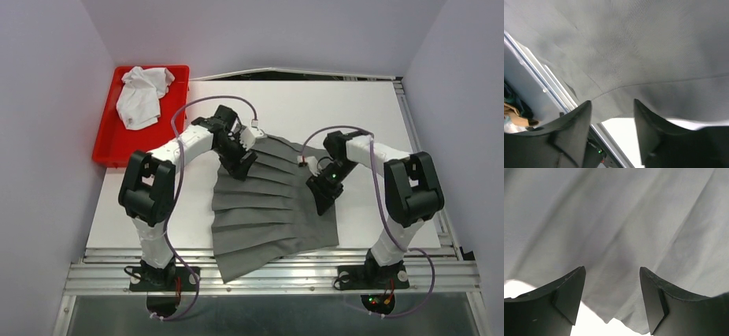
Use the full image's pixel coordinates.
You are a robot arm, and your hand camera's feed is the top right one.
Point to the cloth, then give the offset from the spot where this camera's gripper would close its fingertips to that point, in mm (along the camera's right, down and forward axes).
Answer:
(644, 42), offset (29, -56, -32)

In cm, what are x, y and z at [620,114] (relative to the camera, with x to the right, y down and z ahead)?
(0.5, 4.5, 21.0)

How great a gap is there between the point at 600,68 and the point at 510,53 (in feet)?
0.849

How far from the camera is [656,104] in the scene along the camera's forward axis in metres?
0.152

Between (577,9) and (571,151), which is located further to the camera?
(577,9)

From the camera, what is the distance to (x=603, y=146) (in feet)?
1.045

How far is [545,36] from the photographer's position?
19.6 centimetres

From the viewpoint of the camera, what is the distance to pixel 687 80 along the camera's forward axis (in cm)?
11.5

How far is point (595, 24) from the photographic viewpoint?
0.136 m

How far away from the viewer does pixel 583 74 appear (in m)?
0.197

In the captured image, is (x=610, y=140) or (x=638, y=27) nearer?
(x=638, y=27)

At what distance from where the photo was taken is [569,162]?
7.9cm

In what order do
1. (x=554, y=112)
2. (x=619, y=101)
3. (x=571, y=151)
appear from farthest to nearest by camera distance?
1. (x=554, y=112)
2. (x=619, y=101)
3. (x=571, y=151)

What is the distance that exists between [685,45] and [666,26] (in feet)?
0.065

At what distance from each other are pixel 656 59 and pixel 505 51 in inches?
13.80

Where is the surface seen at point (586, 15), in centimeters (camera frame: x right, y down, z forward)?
(-2.9, -6.8, 13.4)

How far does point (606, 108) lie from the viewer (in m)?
0.221

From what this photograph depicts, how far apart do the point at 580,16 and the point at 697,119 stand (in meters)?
0.154
